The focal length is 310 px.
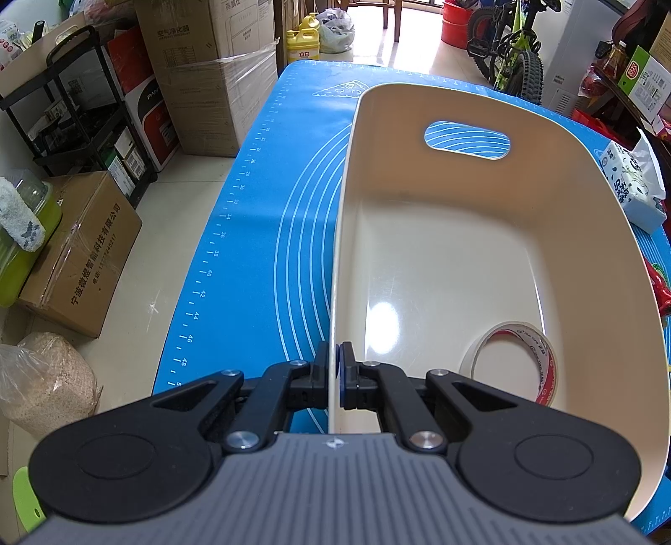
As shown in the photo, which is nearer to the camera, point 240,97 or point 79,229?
point 79,229

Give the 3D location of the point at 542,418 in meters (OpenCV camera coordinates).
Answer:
(0.050, 0.035, 0.058)

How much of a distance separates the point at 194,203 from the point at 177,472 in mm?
953

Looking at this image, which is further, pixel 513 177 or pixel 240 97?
pixel 240 97

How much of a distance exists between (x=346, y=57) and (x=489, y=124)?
1.554 m

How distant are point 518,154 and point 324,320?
0.741 feet

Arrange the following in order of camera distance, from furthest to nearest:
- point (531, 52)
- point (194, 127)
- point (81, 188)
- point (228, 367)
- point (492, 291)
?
1. point (194, 127)
2. point (81, 188)
3. point (531, 52)
4. point (492, 291)
5. point (228, 367)

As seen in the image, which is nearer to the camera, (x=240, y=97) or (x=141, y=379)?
(x=141, y=379)

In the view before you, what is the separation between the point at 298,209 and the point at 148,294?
0.645 m

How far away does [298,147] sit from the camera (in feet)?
1.066

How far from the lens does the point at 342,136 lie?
1.104ft

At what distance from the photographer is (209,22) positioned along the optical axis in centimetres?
53.2

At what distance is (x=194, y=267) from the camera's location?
0.253 m

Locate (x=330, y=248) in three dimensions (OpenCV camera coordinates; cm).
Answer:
(-0.4, -2.3, 26.4)

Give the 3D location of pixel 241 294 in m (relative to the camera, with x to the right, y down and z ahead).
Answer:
(-0.075, 0.015, 0.243)

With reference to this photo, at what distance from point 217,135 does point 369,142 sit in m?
0.849

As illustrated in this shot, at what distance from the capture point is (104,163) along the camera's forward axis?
0.660 m

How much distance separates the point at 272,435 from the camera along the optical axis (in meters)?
0.060

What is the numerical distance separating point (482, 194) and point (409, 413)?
264mm

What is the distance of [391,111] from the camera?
0.217m

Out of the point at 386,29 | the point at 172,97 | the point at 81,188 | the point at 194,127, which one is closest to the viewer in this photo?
the point at 81,188

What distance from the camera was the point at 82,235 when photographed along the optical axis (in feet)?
1.882

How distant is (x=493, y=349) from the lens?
0.728 feet
